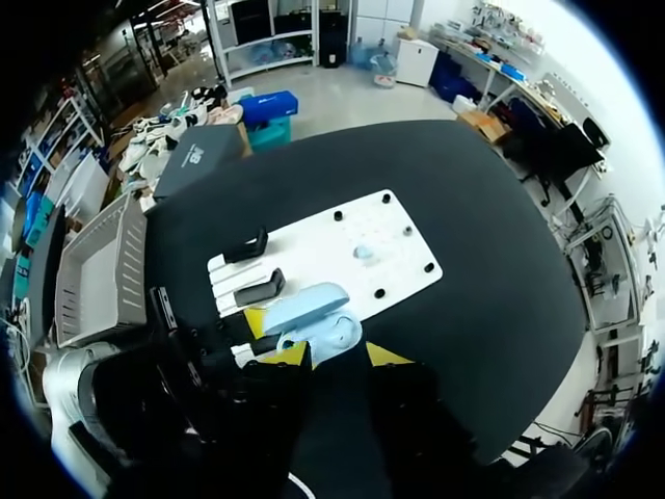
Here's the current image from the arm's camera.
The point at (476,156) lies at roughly 39.3 cm from the camera.
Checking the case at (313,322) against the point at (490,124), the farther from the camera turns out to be the point at (490,124).
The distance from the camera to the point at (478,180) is 36.3 cm.
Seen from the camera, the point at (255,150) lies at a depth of 100.2 cm.
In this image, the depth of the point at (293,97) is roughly 101.5 cm.
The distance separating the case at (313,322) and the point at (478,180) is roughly 44.2 cm.
